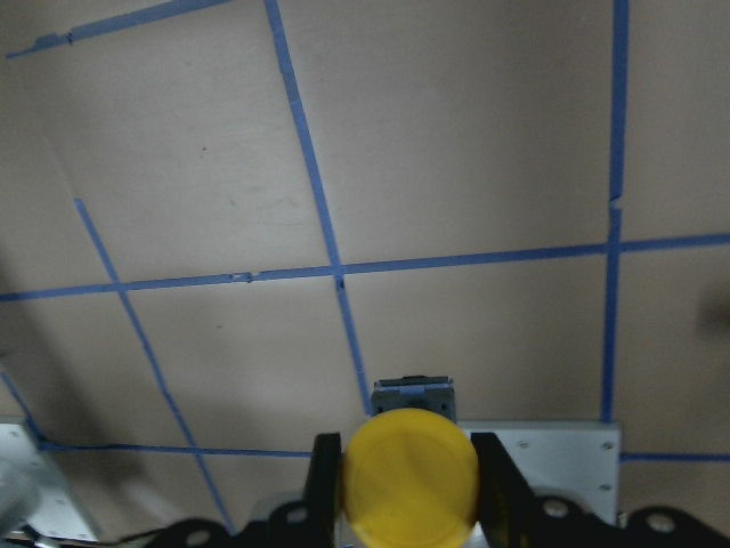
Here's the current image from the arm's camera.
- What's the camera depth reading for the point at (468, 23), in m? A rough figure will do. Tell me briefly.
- The point at (468, 23) lies at roughly 0.37 m from the camera.
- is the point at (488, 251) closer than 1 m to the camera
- Yep
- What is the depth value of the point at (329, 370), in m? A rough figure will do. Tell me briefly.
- The point at (329, 370) lies at roughly 0.56 m from the camera.
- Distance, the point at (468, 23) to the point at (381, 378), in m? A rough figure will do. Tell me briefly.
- Taking depth into account, the point at (468, 23) and the point at (381, 378) are 0.34 m apart.
